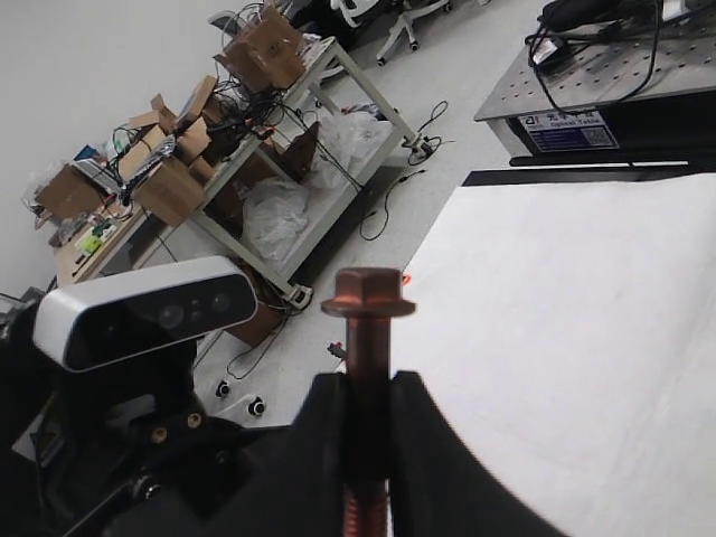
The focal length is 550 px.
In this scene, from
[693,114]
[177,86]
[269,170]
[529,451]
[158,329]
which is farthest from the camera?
[177,86]

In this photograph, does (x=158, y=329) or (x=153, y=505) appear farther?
(x=158, y=329)

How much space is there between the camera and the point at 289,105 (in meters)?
2.44

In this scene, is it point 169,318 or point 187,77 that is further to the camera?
point 187,77

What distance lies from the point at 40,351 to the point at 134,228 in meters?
2.60

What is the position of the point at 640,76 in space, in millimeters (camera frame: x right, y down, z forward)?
(303, -184, 610)

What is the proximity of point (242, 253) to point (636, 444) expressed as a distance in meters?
2.21

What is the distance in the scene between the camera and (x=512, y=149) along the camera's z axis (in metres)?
0.81

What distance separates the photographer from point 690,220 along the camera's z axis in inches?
19.65

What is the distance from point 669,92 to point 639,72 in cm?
6.6

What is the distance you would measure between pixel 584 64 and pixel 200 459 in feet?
2.30

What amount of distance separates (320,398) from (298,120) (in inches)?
118.71

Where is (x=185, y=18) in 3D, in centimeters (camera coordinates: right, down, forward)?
(-122.6, -156.9, 386.1)

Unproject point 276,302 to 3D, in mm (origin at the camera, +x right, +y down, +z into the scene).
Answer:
(-407, 271, 2630)

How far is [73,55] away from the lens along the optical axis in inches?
142.43

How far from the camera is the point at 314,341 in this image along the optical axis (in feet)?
7.53

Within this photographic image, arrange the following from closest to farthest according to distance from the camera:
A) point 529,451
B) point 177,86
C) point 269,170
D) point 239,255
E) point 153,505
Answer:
point 153,505 < point 529,451 < point 239,255 < point 269,170 < point 177,86

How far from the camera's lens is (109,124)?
12.357ft

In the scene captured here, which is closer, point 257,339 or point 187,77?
point 257,339

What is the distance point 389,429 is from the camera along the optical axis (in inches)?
4.00

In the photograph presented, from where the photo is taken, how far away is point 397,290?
0.11m

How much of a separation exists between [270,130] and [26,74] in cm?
211.4

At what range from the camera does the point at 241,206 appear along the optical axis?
2823mm
